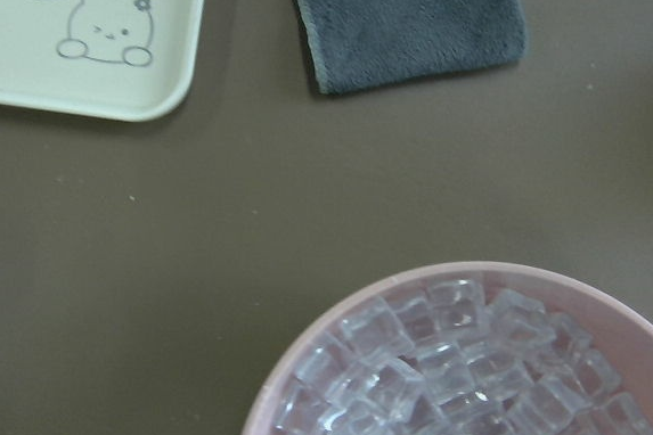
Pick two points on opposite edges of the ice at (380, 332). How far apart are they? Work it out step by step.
Physical size ≈ 2.4 cm
Opposite edges: (355, 350), (398, 320)
Size in the image = √((398 - 355)² + (350 - 320)²) = 52 px
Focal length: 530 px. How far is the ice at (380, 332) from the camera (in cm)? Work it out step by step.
Depth = focal length × physical size / size in the image = 530 × 2.4 / 52 = 24.5 cm
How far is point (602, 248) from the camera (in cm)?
30.1
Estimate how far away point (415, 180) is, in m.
0.310
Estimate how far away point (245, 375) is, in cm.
30.6
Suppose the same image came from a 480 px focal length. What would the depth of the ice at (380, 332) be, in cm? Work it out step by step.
Depth = focal length × physical size / size in the image = 480 × 2.4 / 52 = 22.2 cm
